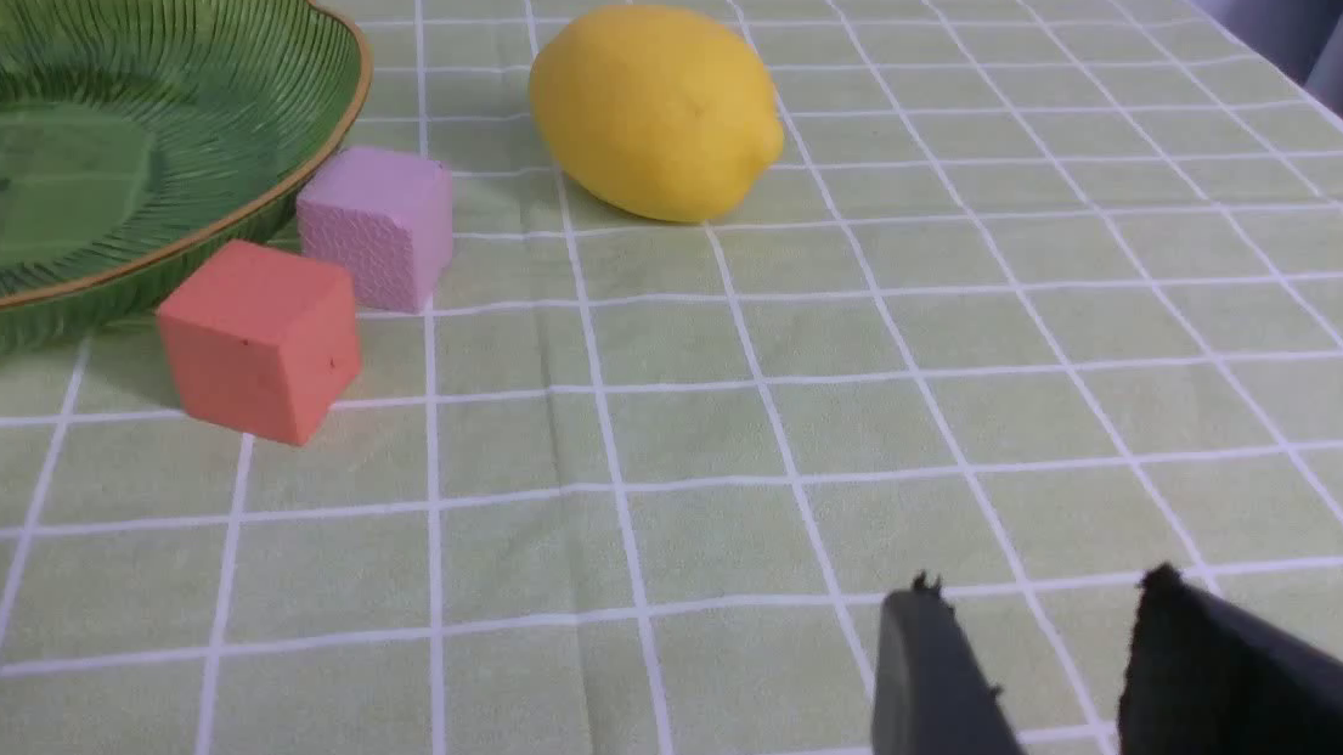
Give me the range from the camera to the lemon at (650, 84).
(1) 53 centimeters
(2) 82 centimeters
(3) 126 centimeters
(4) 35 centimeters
(4) 35 centimeters

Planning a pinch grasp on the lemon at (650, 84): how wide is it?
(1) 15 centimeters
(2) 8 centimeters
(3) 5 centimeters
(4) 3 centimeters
(2) 8 centimeters

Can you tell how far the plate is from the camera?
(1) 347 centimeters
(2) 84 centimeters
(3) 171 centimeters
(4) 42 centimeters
(4) 42 centimeters

